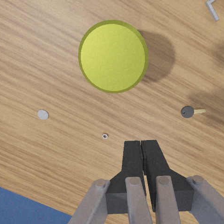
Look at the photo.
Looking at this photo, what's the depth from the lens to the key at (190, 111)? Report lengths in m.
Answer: About 0.301 m from the camera.
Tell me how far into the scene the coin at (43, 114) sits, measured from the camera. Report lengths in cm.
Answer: About 33.9 cm.
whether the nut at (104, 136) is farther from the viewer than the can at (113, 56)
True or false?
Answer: true
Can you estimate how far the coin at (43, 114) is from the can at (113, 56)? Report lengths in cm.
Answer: roughly 21.5 cm
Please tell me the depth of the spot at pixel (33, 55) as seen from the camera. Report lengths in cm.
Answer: It's about 30.0 cm away.
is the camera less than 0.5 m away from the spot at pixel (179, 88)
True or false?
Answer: true
